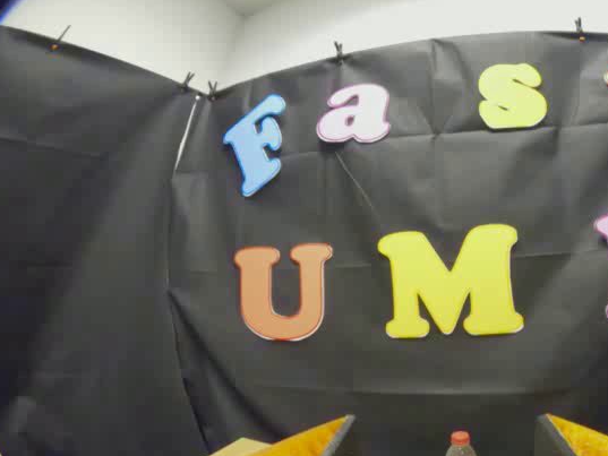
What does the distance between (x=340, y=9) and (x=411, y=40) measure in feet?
1.856

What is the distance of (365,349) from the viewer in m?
0.903

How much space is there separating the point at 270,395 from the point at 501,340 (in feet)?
2.301

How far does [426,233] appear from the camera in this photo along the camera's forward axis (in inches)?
34.96

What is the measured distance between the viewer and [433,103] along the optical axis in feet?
3.167

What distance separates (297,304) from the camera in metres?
1.030

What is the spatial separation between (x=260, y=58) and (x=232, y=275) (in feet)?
3.774

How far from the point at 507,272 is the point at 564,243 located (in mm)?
164

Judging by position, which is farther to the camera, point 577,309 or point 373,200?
point 373,200

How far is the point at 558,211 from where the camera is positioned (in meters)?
0.722

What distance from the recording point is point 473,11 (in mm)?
1032

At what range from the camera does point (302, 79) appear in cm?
126.8

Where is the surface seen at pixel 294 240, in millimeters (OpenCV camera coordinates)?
(-28, 41, 1088)

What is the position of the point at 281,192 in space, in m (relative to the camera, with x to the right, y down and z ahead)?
(-0.077, -0.125, 1.159)

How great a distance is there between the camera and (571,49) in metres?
0.784

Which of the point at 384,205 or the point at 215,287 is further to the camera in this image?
the point at 215,287

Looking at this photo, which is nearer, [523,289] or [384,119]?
[523,289]
